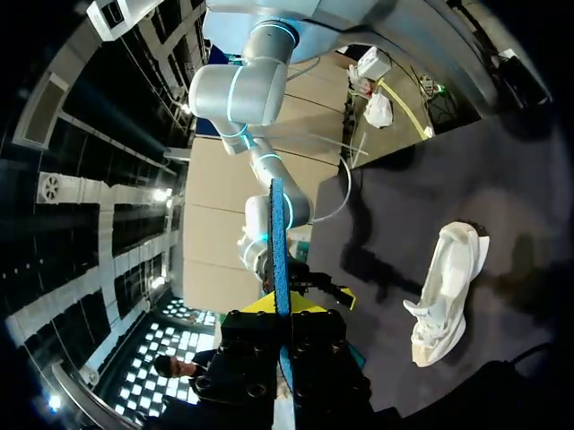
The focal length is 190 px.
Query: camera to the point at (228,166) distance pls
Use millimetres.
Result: 2041 mm
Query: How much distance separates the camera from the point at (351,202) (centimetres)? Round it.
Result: 72 cm
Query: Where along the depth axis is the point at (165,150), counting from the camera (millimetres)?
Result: 5425 mm
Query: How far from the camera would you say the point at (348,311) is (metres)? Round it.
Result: 0.59 m
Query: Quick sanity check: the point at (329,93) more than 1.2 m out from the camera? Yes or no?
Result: Yes
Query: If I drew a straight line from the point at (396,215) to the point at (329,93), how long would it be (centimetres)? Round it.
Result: 246 cm
